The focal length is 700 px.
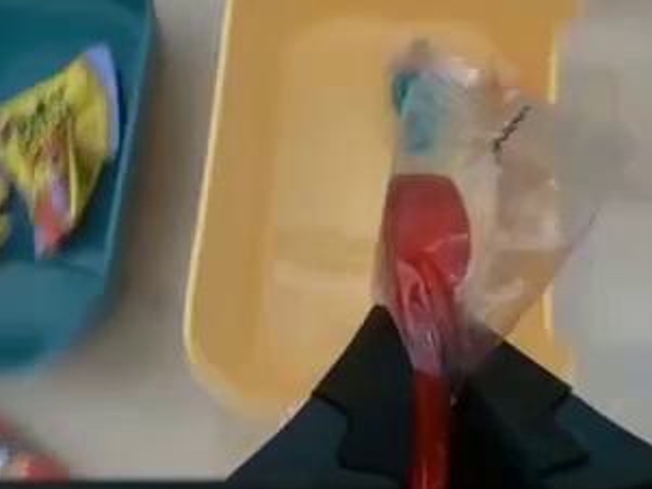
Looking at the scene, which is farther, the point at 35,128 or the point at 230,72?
the point at 35,128

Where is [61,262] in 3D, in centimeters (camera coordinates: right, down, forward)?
(-12.5, 0.8, 33.9)

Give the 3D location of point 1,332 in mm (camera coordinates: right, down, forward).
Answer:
(-151, 40, 334)

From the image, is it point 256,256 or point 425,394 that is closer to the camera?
point 425,394

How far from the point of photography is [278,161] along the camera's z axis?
34.3cm

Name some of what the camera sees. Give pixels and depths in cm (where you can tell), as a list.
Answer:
- yellow bin (308, 135): 34.6 cm
- red twist-wrapped candy (425, 269)

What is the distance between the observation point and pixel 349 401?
7.3 cm

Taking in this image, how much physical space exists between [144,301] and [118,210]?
62 millimetres

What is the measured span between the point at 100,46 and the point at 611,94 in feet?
0.86

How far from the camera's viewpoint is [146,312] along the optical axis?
1.109ft

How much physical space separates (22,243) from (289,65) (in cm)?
15.5

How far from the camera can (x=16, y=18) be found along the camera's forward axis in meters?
0.36

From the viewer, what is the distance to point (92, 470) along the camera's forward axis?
0.33 m

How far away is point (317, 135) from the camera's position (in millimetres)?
346

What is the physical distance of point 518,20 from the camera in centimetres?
31.2

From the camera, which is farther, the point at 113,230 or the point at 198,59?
the point at 198,59

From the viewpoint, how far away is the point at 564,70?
0.35 m

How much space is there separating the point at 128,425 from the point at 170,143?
0.14 meters
